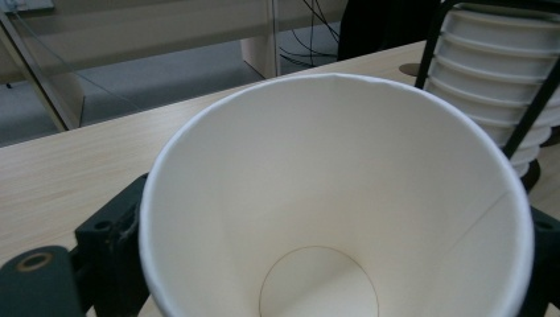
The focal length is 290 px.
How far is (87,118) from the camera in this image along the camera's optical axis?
1565 millimetres

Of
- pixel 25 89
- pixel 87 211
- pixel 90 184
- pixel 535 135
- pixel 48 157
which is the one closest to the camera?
pixel 535 135

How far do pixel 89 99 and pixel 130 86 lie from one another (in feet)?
0.80

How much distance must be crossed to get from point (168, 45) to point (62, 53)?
0.44 meters

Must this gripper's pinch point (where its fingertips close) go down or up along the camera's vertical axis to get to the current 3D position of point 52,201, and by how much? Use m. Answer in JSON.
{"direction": "down", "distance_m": 0.025}

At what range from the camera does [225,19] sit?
1.43 m

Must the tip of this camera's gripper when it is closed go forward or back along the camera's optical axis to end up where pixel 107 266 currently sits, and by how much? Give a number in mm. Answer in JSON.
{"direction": "back", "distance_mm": 51}

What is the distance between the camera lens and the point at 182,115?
314 millimetres

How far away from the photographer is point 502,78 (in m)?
0.16

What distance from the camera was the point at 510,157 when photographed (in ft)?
0.57

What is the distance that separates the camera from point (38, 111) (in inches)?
64.70

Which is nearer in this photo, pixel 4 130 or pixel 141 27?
pixel 141 27

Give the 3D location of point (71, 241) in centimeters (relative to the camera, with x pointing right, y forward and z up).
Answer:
(-13.9, 19.0, -5.5)

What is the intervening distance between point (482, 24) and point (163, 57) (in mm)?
2371

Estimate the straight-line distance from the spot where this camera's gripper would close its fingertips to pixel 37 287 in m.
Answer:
0.08

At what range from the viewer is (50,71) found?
1259 millimetres

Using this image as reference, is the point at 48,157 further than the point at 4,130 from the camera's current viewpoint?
No

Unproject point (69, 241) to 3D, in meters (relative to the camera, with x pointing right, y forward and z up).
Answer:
(-0.141, 0.190, -0.055)

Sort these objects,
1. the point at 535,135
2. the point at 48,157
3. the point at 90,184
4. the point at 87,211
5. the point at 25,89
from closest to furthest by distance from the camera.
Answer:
the point at 535,135
the point at 87,211
the point at 90,184
the point at 48,157
the point at 25,89

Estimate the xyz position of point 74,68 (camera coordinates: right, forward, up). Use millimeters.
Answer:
(-930, 1287, 412)

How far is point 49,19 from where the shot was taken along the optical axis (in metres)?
1.15

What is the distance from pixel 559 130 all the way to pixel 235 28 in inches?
58.02

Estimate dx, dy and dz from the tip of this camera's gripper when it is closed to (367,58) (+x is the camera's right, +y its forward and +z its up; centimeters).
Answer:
(12.1, 31.2, 15.6)

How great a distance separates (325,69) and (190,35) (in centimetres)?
122.5

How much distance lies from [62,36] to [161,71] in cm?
77.5

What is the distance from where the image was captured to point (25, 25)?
1.13 m
